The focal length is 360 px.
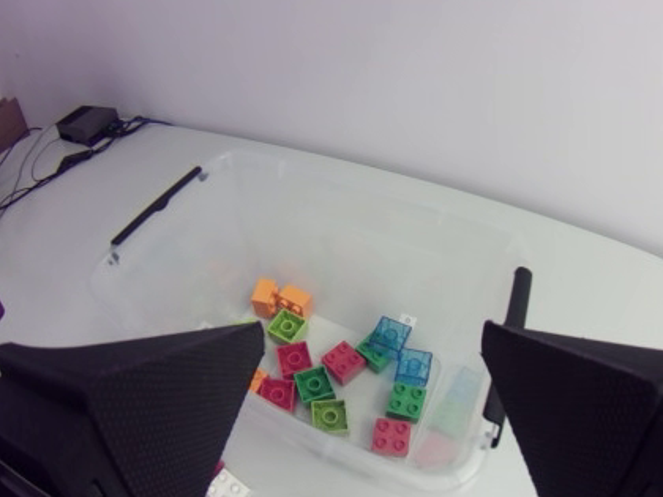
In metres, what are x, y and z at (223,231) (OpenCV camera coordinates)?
(-0.107, -0.017, 0.345)

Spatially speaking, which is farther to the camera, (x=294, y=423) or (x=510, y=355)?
(x=294, y=423)

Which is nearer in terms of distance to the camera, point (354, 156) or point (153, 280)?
point (153, 280)

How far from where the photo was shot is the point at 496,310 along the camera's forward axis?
0.213 m

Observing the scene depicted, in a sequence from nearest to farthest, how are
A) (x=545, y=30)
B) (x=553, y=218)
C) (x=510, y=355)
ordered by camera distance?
(x=510, y=355) → (x=545, y=30) → (x=553, y=218)

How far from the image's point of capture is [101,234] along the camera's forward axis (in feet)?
1.724

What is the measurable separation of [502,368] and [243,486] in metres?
0.278

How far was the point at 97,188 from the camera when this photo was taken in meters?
0.625

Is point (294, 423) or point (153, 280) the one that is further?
point (153, 280)

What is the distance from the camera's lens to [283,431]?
0.155 meters

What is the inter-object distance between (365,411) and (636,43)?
543mm

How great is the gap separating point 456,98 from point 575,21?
211 millimetres

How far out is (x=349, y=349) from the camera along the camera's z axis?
13.69 inches

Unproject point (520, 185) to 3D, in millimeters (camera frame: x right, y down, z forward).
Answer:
(295, -100, 505)

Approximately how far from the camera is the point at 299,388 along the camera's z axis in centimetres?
31.8

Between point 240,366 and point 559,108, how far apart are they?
19.81 inches

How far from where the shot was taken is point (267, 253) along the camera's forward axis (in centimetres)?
37.6

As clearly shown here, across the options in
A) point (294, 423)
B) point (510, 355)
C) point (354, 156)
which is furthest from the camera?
point (354, 156)

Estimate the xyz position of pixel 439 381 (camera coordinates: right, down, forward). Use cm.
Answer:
(10.7, 13.6, 33.6)

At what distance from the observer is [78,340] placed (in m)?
0.383

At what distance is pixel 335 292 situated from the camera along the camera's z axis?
0.361m

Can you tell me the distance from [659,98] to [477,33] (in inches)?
10.70

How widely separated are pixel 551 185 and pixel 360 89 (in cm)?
33.8
